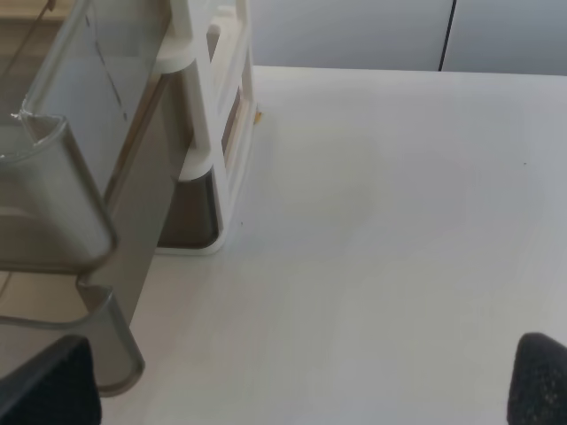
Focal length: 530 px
Query: what is distance of the surface at <375, 191> to the camera
Answer in cm.
Result: around 54.4cm
Query: what is distance of the surface at <219, 286> to the camera
Answer in cm.
Result: around 46.5cm
Query: what is distance of the surface at <58, 95> to the camera
Answer in cm.
Result: around 22.7cm
Query: what is distance of the surface at <180, 344> to the camera
Answer in cm.
Result: around 42.5cm
Query: what is distance of the surface at <468, 81> to the camera
Answer in cm.
Result: around 67.7cm
Query: what is distance of the surface at <413, 82> to the camera
Answer in cm.
Result: around 67.6cm
Query: the depth at the surface at <464, 377>, in cm?
Result: around 40.1cm
Query: What's the distance between the surface at <413, 82> and the surface at <219, 286>, in cm?
Result: around 38.2cm
